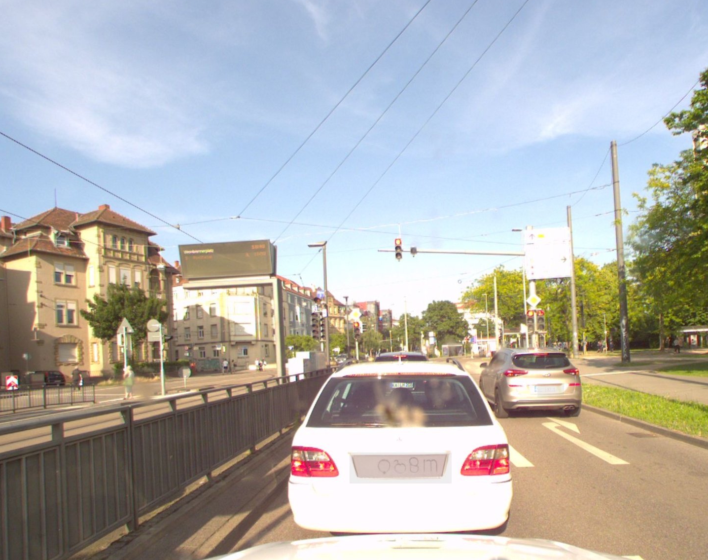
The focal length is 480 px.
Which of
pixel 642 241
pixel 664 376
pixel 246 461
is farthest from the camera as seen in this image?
pixel 642 241

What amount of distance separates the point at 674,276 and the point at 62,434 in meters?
23.9

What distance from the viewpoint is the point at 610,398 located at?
39.7ft

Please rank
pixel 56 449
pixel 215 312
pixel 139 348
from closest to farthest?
1. pixel 56 449
2. pixel 139 348
3. pixel 215 312

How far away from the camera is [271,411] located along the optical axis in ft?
24.4

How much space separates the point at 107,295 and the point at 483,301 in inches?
1828

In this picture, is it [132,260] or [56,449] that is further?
[132,260]

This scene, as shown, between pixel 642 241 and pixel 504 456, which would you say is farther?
pixel 642 241

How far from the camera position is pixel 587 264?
48275 mm

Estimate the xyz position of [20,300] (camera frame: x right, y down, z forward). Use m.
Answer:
(-30.82, 2.26, 48.31)

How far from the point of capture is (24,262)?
158 ft

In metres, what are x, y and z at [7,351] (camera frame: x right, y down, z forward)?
(-32.90, 7.12, 48.93)

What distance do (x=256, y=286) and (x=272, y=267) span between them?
464mm

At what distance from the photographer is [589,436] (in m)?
7.78

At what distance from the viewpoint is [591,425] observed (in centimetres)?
900

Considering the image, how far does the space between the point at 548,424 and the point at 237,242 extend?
7069mm

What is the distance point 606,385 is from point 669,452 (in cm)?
881

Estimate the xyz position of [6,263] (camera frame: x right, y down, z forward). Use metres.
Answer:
(-32.76, -1.14, 50.00)

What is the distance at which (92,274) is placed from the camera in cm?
5075

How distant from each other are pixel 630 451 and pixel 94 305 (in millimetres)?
45561

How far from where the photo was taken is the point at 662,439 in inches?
290

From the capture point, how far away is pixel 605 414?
10.2 m

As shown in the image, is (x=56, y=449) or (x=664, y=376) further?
(x=664, y=376)
